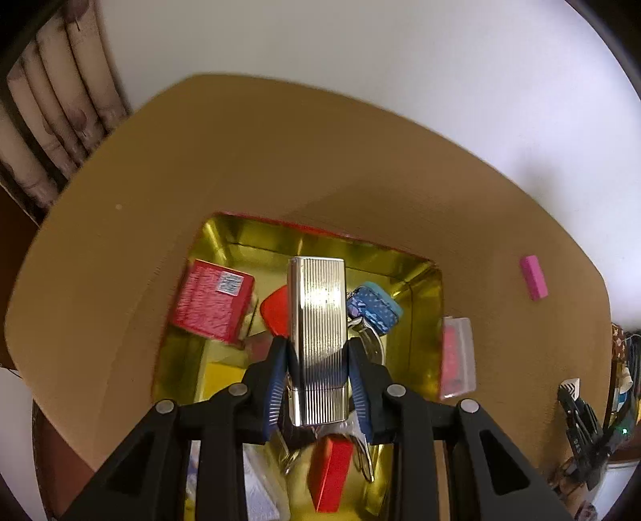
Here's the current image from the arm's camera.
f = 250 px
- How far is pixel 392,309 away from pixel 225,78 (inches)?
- About 19.3 inches.
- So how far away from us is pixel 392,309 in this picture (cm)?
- Estimated at 17.9 centimeters.
